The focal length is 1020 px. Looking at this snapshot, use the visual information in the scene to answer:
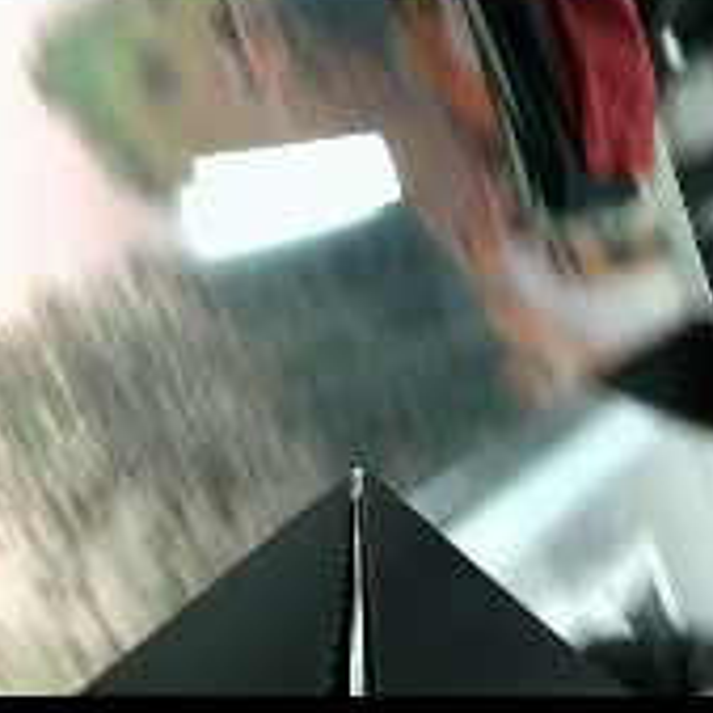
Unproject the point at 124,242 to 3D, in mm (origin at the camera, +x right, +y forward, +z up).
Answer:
(-118, 516, 58)

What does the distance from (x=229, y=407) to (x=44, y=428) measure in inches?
4.57

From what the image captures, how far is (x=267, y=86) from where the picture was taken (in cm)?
62.1

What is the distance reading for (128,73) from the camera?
53.5 centimetres

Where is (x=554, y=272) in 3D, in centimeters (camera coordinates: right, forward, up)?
(16.7, 85.6, 7.1)

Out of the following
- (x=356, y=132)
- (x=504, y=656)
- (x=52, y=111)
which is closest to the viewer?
(x=504, y=656)

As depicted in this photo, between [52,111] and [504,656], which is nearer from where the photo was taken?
[504,656]

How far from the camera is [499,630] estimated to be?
0.122m

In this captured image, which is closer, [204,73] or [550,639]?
[550,639]

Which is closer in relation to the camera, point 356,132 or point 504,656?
point 504,656

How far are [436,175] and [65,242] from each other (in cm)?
33.7

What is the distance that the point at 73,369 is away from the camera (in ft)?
1.572

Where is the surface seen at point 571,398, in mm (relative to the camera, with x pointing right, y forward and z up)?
(177, 835, -35)

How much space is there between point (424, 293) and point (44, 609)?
0.357m

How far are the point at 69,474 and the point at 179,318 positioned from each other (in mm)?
108

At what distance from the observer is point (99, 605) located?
18.29 inches

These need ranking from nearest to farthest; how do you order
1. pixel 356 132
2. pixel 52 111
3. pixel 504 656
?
pixel 504 656 → pixel 52 111 → pixel 356 132

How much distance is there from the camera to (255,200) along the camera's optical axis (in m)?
0.596

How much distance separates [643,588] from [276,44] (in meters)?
0.527

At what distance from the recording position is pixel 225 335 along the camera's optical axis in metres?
0.558

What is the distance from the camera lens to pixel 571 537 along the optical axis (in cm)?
77.5

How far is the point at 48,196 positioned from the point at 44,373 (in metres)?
0.087

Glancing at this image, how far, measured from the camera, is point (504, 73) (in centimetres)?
83.9
